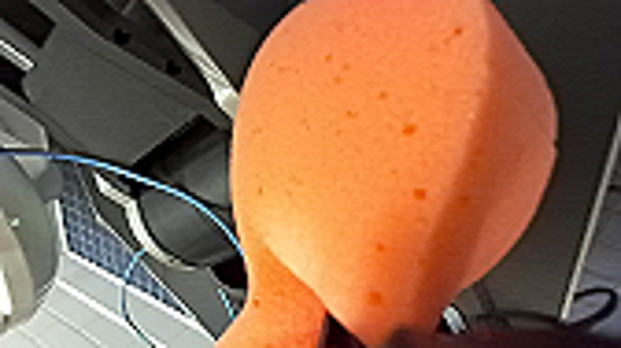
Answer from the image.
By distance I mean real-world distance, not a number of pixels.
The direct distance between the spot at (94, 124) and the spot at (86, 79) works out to 0.03 m.
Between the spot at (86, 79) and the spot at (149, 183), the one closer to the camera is the spot at (86, 79).
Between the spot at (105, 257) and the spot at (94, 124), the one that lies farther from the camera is the spot at (105, 257).
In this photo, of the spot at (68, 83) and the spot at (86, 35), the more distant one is the spot at (68, 83).
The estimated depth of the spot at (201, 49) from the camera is 0.18 m.
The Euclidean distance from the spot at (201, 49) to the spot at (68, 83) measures 0.09 m.
